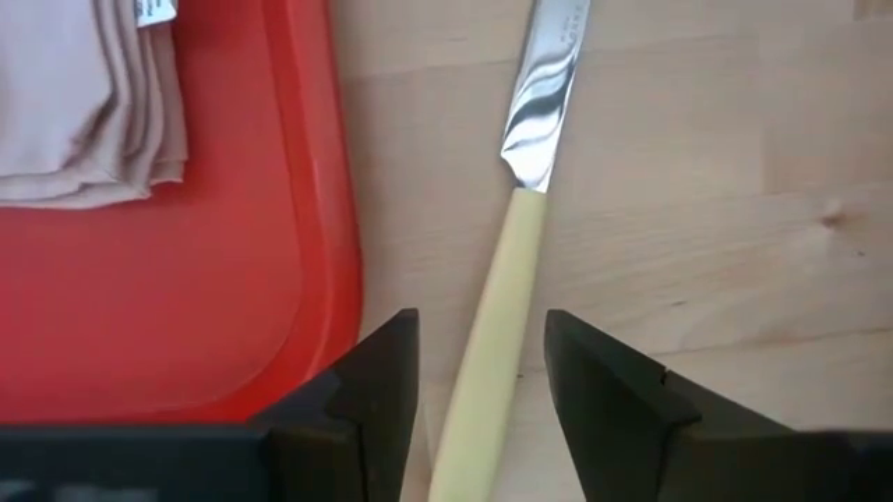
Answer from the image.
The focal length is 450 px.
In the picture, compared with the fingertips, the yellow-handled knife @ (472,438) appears lower.
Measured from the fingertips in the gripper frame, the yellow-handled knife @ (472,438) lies 0 centimeters to the left, 4 centimeters down and 1 centimeter forward.
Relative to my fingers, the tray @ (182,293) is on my left.
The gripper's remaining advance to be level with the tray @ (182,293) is 3 centimeters.
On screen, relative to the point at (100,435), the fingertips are higher.
